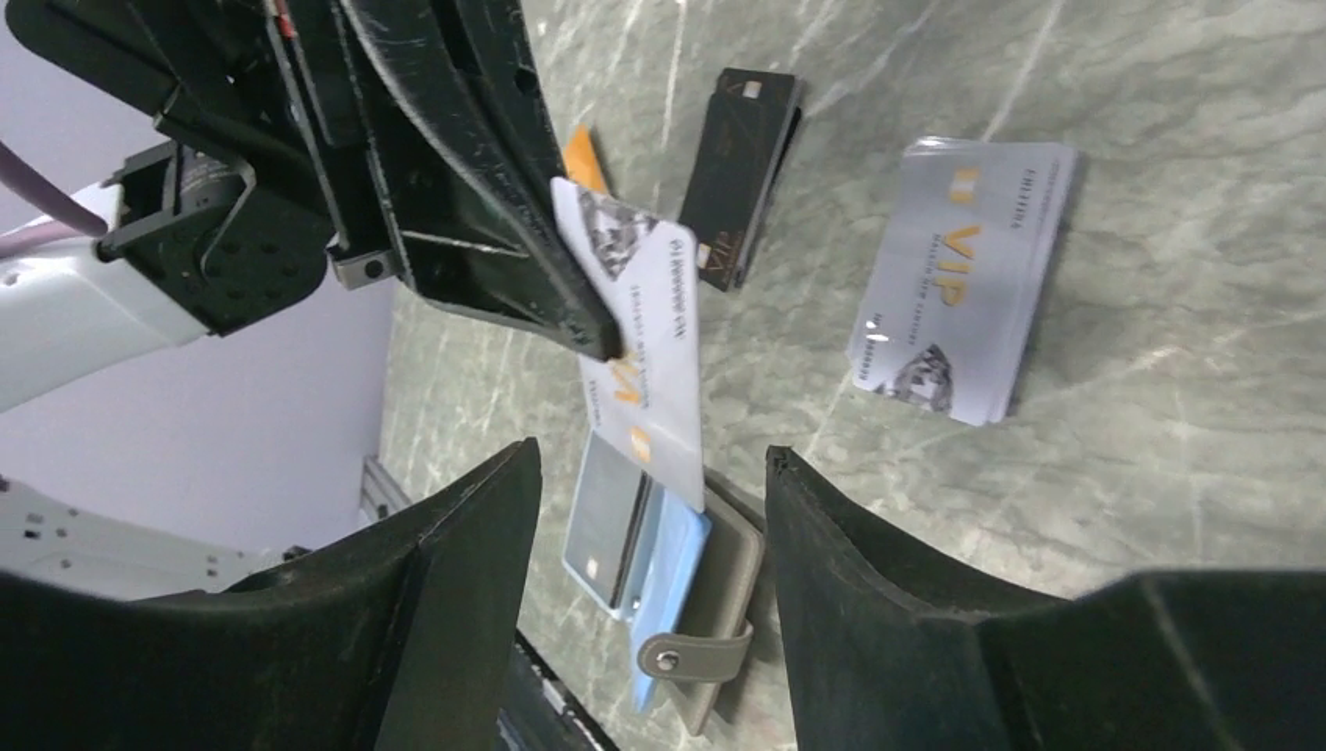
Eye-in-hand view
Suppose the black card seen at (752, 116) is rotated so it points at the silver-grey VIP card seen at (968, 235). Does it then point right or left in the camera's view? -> Right.
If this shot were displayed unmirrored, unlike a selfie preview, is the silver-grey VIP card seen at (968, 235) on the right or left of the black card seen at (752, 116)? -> Right.
